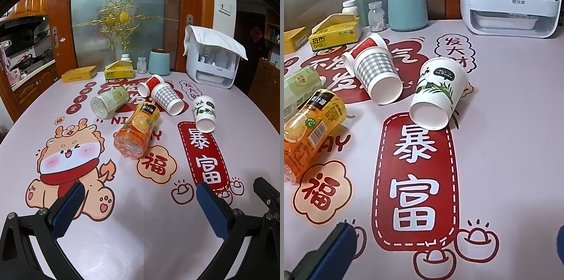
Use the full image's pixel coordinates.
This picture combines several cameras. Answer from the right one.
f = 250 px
<question>Next, the distance between the checked cup at [377, 74] and the panda cup at [438, 94].</question>
<answer>0.111 m</answer>
<question>How wide is the panda cup at [438, 94], for grasping purposes?</question>
<answer>0.059 m</answer>
<question>How long is the panda cup at [438, 94] from one end to the other?</question>
<answer>0.104 m</answer>
